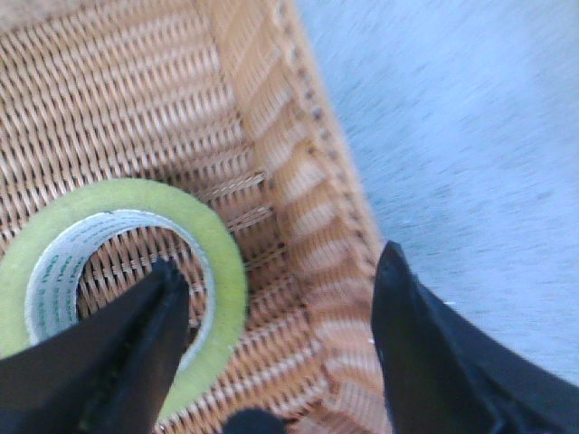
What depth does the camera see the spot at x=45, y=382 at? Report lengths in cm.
6.4 cm
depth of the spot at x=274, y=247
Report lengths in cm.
26.6 cm
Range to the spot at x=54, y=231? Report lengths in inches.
8.2 in
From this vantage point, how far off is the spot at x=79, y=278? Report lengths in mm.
242 mm
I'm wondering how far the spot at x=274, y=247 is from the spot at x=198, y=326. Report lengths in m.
0.062 m
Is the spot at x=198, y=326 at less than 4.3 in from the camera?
No
